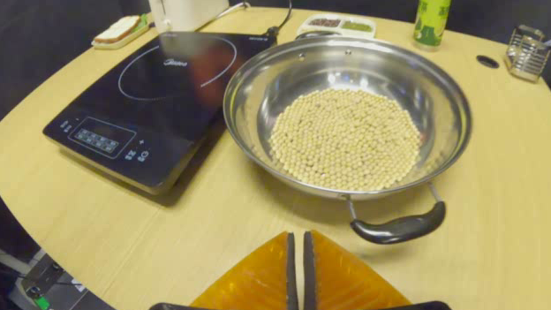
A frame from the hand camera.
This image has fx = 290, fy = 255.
Q1. Check the photo: how much farther is the snack tray @ x=337, y=26 than the black induction cooktop @ x=160, y=92? Answer in meters. Number only.
A1. 0.207

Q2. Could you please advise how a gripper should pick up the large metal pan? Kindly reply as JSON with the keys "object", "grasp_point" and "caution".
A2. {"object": "large metal pan", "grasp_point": "the black handle on its near side", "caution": "keep the pan level and move slowly so that its contents do not spill"}

Q3. Is point x=380, y=21 farther from the camera than point x=314, y=248, or is it the other way around?
A3. point x=380, y=21

Q4. Let me know the depth of the green bottle @ x=433, y=6. Answer in meters. Number only.
A4. 0.403

Q5. between point x=425, y=12 and the wide steel pot @ x=345, y=114 which is further from camera
A5. point x=425, y=12

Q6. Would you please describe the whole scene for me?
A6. A light wooden table with a curved edge holds a black induction cooktop and a large metal pan full of small, round, pale yellow pieces that look like beans. Toward the back are a green bottle, a tray with small compartments, what looks like a sandwich, and part of a white object. The orange fingers of a gripper are visible at the bottom of the view.

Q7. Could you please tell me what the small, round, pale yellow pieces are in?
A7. They are in the large metal pan.

